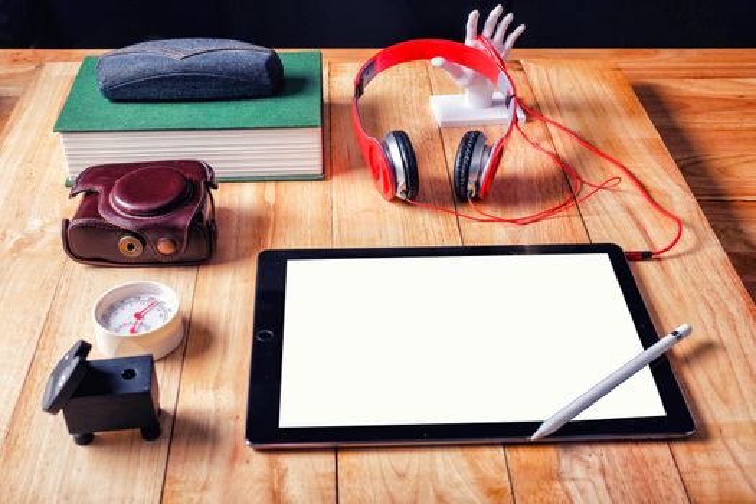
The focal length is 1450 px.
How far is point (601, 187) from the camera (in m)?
1.29
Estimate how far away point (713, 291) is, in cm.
118.0
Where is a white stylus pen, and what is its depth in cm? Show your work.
Pixel: (611, 382)
Opposite edges: (530, 438), (689, 326)
Apparent size = √((689 - 530)² + (438 - 326)²) = 194 px
Physical size ≈ 14.2 cm
Distance from the camera = focal length × physical size / apparent size = 1450 × 14.2 / 194 = 106.1 cm
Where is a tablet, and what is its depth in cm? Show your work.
Pixel: (450, 344)
Opposite edges: (255, 344), (666, 357)
Apparent size = √((666 - 255)² + (357 - 344)²) = 411 px
Physical size ≈ 31.5 cm
Distance from the camera = focal length × physical size / apparent size = 1450 × 31.5 / 411 = 111.1 cm
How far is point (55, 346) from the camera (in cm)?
111.6
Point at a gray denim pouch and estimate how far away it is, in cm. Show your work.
Pixel: (189, 71)
Opposite edges: (97, 72), (282, 68)
Apparent size = √((282 - 97)² + (72 - 68)²) = 185 px
Physical size ≈ 16.2 cm
Distance from the camera = focal length × physical size / apparent size = 1450 × 16.2 / 185 = 127.0 cm
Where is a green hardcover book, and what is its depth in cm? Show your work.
Pixel: (202, 128)
Opposite edges: (55, 128), (320, 126)
Apparent size = √((320 - 55)² + (128 - 126)²) = 265 px
Physical size ≈ 22.9 cm
Distance from the camera = focal length × physical size / apparent size = 1450 × 22.9 / 265 = 125.3 cm
